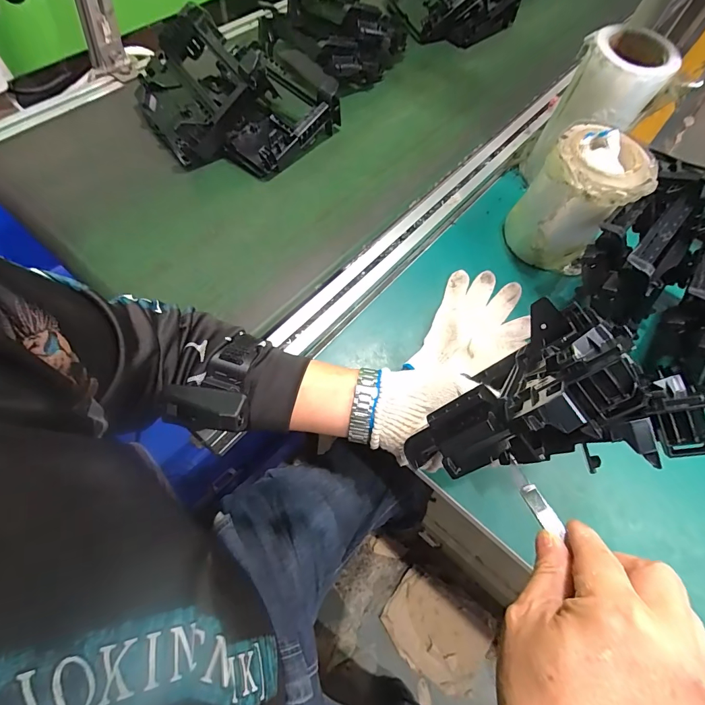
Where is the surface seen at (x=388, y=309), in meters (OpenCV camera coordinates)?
(0.051, -0.060, 0.535)

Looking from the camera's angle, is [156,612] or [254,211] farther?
[254,211]

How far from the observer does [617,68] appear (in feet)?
1.562

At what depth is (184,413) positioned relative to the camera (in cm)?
30.7

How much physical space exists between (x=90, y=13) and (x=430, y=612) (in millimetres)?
1519

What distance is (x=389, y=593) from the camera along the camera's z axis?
1.116 meters

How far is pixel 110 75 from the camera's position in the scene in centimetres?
64.8

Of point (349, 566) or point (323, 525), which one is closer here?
point (323, 525)

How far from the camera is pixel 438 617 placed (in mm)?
1092

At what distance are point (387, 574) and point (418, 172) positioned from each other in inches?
43.45

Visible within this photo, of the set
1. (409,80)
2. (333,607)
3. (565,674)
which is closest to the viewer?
(565,674)

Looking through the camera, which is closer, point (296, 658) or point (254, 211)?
point (296, 658)

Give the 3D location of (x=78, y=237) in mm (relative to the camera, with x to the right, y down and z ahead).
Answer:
(-376, -158, 520)

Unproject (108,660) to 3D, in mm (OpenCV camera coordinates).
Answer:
(-120, 151, 186)

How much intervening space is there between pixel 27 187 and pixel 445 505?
3.598 ft

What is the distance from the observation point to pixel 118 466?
0.211 meters

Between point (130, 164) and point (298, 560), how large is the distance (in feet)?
2.039

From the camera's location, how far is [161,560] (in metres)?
0.222

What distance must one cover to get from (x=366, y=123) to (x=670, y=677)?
0.727 meters

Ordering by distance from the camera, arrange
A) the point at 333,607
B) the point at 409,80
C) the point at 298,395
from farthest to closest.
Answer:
1. the point at 333,607
2. the point at 409,80
3. the point at 298,395

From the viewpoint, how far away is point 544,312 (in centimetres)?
37.6

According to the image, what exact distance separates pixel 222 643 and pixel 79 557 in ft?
0.418

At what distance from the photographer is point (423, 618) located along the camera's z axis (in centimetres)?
109.1
